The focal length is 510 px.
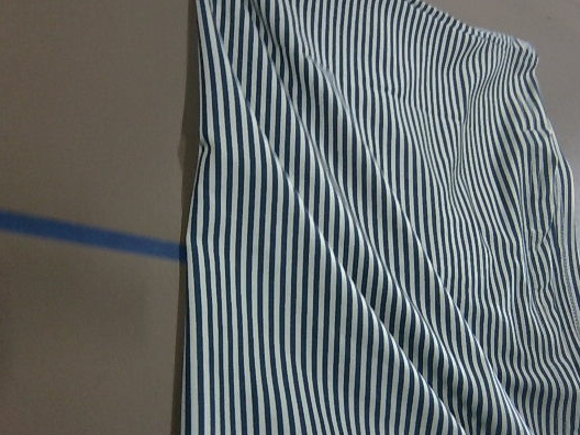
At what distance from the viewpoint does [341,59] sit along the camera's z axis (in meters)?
0.35

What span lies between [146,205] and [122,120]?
48mm

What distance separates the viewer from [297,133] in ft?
1.00

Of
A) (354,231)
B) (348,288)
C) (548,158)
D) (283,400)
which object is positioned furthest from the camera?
(548,158)

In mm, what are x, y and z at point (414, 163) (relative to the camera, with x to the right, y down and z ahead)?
(88, -38, 360)

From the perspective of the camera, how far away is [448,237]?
357mm

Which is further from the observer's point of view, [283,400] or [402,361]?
[402,361]

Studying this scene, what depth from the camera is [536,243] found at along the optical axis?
15.75 inches

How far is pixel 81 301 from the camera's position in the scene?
234mm

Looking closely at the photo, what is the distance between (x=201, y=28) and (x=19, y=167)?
0.432ft

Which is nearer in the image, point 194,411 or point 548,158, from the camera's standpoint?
point 194,411

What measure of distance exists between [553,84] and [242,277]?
1.289 feet

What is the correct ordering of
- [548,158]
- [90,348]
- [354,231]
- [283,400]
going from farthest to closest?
1. [548,158]
2. [354,231]
3. [283,400]
4. [90,348]

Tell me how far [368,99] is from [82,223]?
0.21 m

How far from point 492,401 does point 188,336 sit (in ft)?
0.64

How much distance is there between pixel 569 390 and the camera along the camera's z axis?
1.195 ft

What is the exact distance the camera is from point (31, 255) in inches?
9.03

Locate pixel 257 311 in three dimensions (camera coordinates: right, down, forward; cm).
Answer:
(-1.7, 5.0, 27.3)

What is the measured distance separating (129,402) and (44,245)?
0.267 ft

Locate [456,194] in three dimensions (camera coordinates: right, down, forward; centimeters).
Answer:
(12.3, -1.7, 37.8)

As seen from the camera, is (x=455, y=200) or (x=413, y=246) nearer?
(x=413, y=246)

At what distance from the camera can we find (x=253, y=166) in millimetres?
284

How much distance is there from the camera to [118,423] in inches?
8.93
